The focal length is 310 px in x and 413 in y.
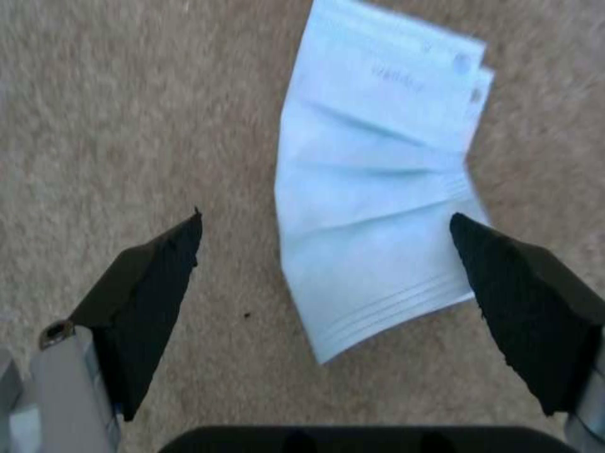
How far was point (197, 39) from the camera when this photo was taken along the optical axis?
17.8 centimetres

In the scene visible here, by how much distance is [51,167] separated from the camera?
18.3 centimetres

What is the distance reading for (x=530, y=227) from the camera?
15.8 cm

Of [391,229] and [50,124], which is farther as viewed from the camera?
[50,124]

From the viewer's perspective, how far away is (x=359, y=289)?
5.85 inches

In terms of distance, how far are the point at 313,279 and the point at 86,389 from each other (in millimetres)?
106

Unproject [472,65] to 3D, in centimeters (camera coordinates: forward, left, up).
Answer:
(15.1, -8.5, 6.0)

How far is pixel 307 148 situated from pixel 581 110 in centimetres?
14.2

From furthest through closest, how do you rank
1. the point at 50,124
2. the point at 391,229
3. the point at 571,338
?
the point at 50,124, the point at 391,229, the point at 571,338

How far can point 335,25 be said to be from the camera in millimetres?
158

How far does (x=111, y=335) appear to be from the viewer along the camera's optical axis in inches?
2.75

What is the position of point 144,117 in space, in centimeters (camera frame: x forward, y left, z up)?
(17.9, 9.3, 4.8)

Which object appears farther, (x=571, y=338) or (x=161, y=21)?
(x=161, y=21)

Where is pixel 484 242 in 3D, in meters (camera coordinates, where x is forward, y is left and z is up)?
(0.106, -0.063, -0.004)

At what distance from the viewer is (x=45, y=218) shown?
0.603ft

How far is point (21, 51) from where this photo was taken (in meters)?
0.18

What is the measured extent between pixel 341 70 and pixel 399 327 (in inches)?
4.14

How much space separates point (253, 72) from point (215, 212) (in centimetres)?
6.4

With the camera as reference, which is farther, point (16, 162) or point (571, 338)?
point (16, 162)

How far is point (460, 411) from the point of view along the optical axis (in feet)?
0.54

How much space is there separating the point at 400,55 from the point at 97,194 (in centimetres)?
18.0

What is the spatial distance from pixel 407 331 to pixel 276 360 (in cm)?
7.3

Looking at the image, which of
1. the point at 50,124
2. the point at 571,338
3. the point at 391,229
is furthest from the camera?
the point at 50,124
